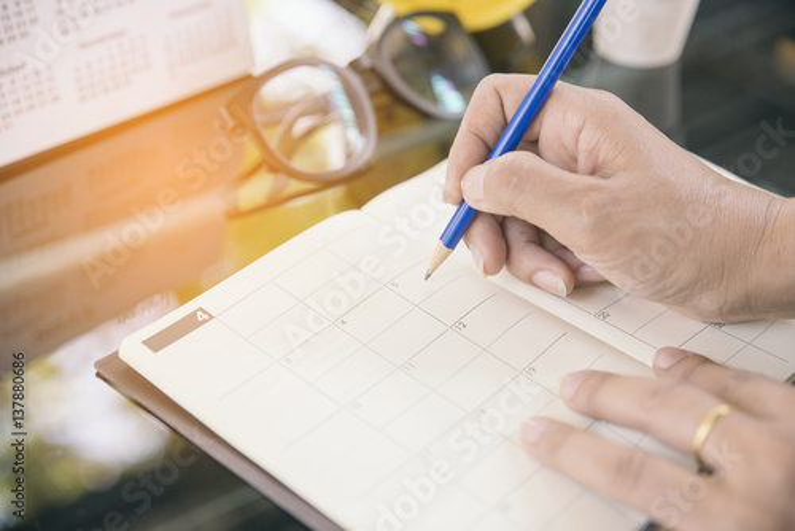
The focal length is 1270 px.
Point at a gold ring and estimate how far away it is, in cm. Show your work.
Position in the image: (706, 431)
Opposite edges: (698, 469), (717, 404)
Size in pixels = √((717 - 698)² + (469 - 404)²) = 68 px
Actual size ≈ 2.3 cm
Depth = focal length × actual size / size in pixels = 1270 × 2.3 / 68 = 43.0 cm
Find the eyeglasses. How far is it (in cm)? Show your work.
Position in the image: (341, 105)
Opposite edges: (252, 137), (477, 48)
Size in pixels = √((477 - 252)² + (137 - 48)²) = 242 px
Actual size ≈ 11.2 cm
Depth = focal length × actual size / size in pixels = 1270 × 11.2 / 242 = 58.8 cm
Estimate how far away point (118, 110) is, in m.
0.574
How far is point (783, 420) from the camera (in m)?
0.428
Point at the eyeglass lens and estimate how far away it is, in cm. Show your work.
Position in the image: (309, 120)
Opposite edges: (271, 78), (349, 159)
Size in pixels = √((349 - 271)² + (159 - 78)²) = 112 px
Actual size ≈ 5.2 cm
Depth = focal length × actual size / size in pixels = 1270 × 5.2 / 112 = 59.0 cm
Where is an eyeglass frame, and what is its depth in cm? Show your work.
Position in the image: (355, 97)
Opposite edges: (228, 129), (476, 46)
Size in pixels = √((476 - 228)² + (129 - 46)²) = 262 px
Actual size ≈ 12.0 cm
Depth = focal length × actual size / size in pixels = 1270 × 12.0 / 262 = 58.2 cm
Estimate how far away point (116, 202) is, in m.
0.552
